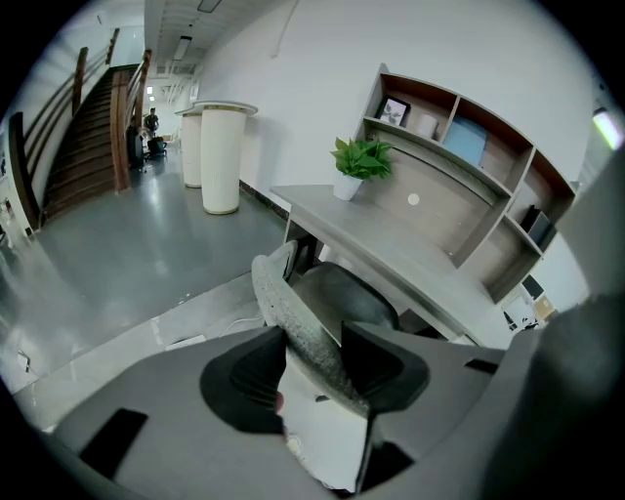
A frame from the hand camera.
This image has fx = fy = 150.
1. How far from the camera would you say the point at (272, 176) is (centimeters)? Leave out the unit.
108
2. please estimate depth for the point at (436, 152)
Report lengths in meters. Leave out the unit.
0.41
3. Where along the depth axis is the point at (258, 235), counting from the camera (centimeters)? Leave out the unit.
92
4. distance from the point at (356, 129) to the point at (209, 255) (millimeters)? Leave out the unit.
904
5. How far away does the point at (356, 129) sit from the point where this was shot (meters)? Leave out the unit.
0.47
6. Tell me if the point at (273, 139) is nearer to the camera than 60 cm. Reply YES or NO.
NO.
